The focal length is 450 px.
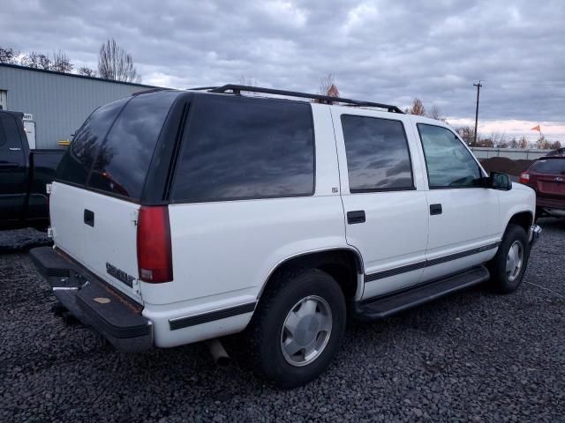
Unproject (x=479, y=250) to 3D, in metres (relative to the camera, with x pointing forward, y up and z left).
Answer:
(4.44, -0.39, -1.96)

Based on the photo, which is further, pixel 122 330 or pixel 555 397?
pixel 555 397

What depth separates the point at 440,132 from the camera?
4219 millimetres

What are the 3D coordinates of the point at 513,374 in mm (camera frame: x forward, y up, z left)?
(3332, -1212, -1718)

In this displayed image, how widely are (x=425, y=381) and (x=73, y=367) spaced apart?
2514 mm

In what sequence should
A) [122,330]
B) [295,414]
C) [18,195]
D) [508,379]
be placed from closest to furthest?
1. [122,330]
2. [295,414]
3. [508,379]
4. [18,195]

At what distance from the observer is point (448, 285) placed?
4.15m

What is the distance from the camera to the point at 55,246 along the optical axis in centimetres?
358

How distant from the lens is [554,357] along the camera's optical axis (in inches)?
143

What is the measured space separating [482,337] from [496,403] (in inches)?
43.6

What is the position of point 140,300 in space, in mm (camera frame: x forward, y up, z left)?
(2416, -479, 765)

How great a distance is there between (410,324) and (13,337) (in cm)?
342

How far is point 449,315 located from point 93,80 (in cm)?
2256

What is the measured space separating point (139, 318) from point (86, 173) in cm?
123

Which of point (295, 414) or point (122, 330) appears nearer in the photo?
point (122, 330)

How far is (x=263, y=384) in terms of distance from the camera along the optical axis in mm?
2996

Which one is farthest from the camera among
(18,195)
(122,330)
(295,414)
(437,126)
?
(18,195)

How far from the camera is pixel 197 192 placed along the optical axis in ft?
8.00

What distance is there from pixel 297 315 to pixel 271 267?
0.47 meters

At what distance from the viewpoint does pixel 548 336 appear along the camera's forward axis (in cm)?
403

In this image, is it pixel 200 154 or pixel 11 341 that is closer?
pixel 200 154

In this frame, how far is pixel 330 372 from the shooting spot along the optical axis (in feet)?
10.7

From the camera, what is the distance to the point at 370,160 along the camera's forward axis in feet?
11.1
